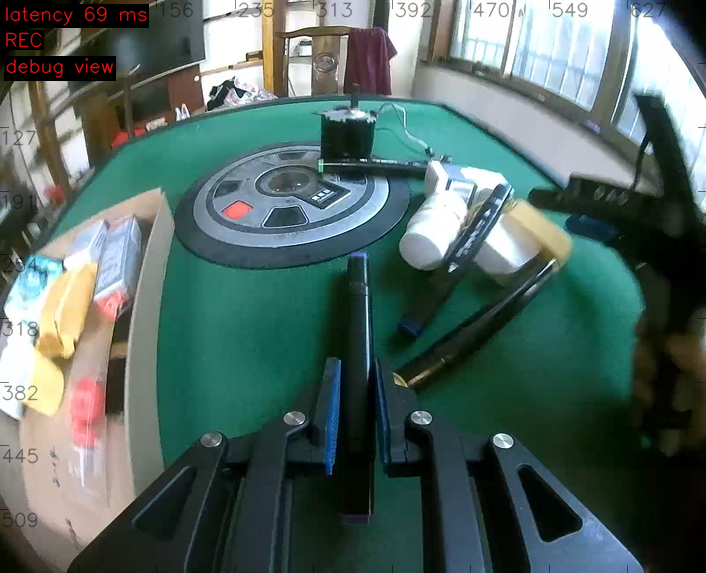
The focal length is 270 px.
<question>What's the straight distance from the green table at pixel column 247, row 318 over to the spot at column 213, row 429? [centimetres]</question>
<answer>about 6.4 centimetres</answer>
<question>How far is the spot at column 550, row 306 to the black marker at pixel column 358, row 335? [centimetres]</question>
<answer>about 14.7 centimetres</answer>
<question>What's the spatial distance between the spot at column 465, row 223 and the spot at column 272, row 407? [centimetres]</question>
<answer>about 16.3 centimetres</answer>
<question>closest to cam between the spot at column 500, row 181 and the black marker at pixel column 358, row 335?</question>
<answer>the black marker at pixel column 358, row 335</answer>
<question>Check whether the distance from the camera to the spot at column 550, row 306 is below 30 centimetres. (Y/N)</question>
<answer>Y</answer>
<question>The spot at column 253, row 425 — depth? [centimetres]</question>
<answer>about 11.0 centimetres</answer>
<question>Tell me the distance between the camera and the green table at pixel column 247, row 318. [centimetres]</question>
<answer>about 14.4 centimetres</answer>
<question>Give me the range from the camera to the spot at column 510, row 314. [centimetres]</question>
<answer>about 14.0 centimetres</answer>
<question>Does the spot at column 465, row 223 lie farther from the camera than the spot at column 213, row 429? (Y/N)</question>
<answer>Y</answer>
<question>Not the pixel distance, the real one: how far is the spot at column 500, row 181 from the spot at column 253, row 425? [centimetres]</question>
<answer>about 24.9 centimetres</answer>
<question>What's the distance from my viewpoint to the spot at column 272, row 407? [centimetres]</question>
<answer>about 11.6 centimetres</answer>
